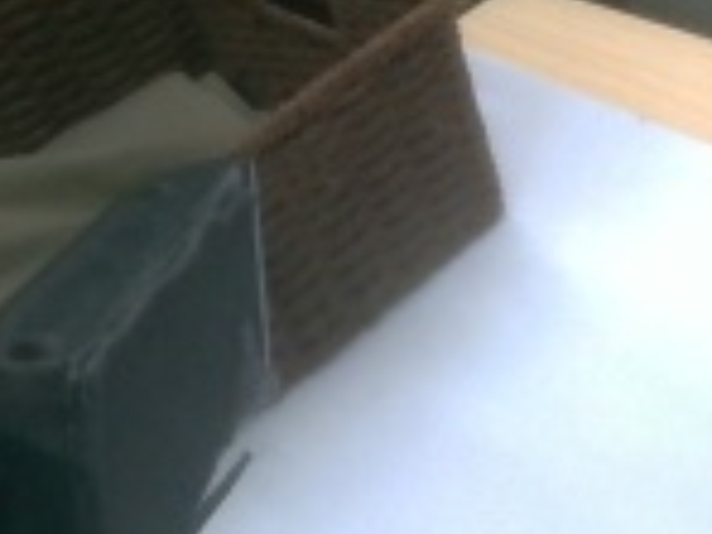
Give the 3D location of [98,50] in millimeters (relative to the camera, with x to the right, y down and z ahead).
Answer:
(-142, -123, 612)

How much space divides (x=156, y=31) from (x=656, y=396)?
0.38 metres

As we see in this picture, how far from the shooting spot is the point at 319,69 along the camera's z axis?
0.55 meters

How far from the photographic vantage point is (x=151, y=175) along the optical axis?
55.6 cm

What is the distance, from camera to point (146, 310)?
0.222 ft

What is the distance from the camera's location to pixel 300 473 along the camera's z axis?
0.42m

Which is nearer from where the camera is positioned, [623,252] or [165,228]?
[165,228]

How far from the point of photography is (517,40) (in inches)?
24.92

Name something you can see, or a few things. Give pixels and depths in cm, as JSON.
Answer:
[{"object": "basket", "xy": [358, 113], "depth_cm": 41.1}]

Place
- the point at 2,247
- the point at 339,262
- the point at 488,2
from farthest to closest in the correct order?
the point at 488,2 > the point at 2,247 > the point at 339,262

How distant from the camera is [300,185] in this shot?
0.41 m

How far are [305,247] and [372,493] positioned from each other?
0.322 feet

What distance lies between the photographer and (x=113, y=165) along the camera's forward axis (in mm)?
562

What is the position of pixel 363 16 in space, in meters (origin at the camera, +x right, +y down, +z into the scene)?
(0.004, -0.113, 0.472)

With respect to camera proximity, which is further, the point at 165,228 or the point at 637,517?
the point at 637,517

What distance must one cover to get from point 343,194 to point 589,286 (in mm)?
113

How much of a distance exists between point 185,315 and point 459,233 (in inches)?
16.07

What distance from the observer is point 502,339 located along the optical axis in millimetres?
440
